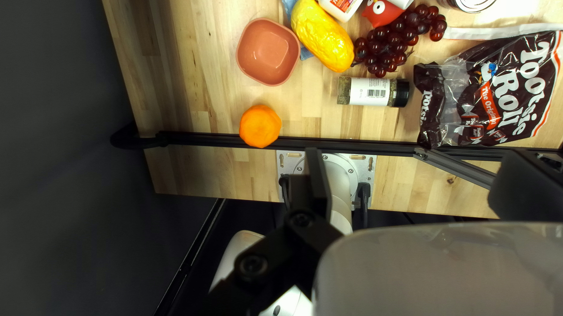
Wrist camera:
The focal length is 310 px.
Roughly how far is the orange near (260,125) from the surface at (20,93) in the actual scene (meters)? Roughly is fine. 0.34
distance camera the orange near (260,125)
Give it in meters. Roughly is fine. 0.52
At what distance from the camera does the surface at (560,157) appear (meters)? Roughly is fine. 0.50
Estimate depth: the surface at (20,93). Give it in meters. Roughly is fine. 0.43
Camera-to-surface at (56,163) range (meters)? Roughly is fine. 0.49
What's the 3D distance the surface at (345,204) to the surface at (557,77) (meters)? Roughly is fine. 0.36
Camera distance of the surface at (547,72) (meters)? Roughly is fine. 0.43
How far apart are the surface at (24,208) and the surface at (56,163) in real space, point to point (meters)? Roughly is fine. 0.08
